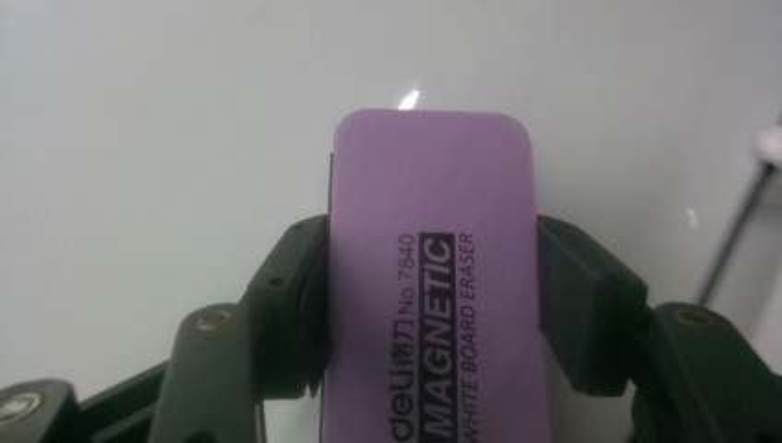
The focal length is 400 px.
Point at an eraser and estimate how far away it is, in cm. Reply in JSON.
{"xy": [436, 373], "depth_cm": 8.3}
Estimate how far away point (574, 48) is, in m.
0.132
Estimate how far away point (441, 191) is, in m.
0.089
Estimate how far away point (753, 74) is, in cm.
12.9
